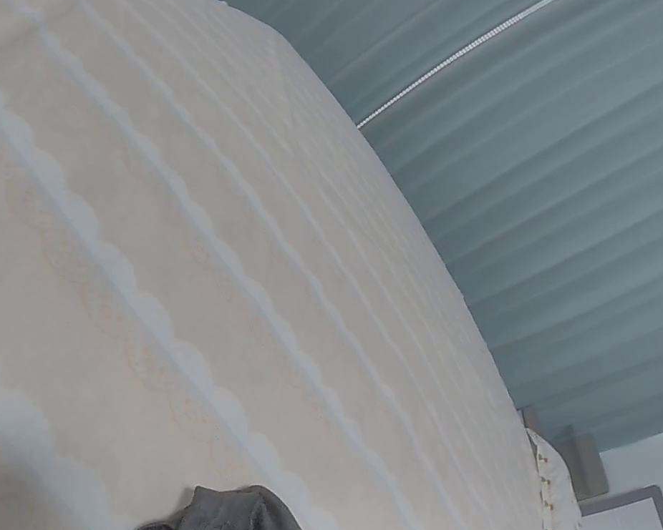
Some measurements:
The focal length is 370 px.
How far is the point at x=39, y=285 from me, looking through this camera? 109 mm
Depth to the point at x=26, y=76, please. 159 mm
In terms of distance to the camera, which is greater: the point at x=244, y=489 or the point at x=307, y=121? the point at x=307, y=121
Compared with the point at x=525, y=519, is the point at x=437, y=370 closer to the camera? yes
